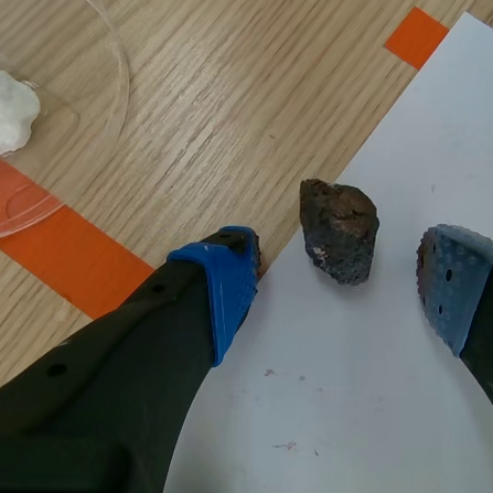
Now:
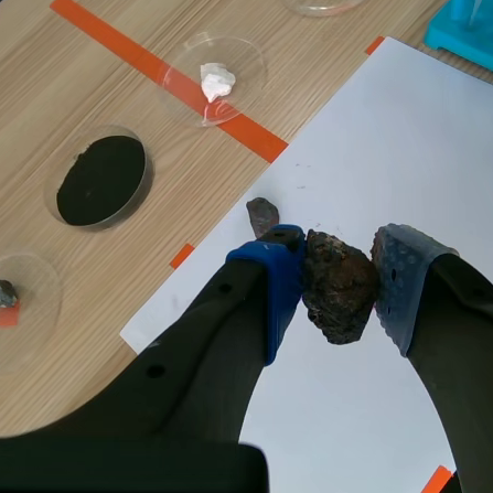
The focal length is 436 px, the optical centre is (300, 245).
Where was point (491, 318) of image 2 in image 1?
on the gripper
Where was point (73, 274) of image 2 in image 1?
out of view
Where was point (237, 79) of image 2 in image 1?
[47, 102]
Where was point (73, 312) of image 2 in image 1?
out of view
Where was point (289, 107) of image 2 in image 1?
[204, 193]
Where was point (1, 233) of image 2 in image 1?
out of view
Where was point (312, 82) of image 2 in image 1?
[260, 120]
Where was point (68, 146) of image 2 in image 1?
out of view
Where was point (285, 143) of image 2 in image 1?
hidden
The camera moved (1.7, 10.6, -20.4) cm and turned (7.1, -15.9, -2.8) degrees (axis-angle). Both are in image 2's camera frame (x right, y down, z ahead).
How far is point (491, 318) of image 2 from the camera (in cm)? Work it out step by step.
Match in image 1: it moves with the camera, so can't triangulate
Depth ≈ 8.8 cm
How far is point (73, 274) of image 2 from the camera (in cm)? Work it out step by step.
Match in image 1: out of view, so can't triangulate
Depth ≈ 32.0 cm
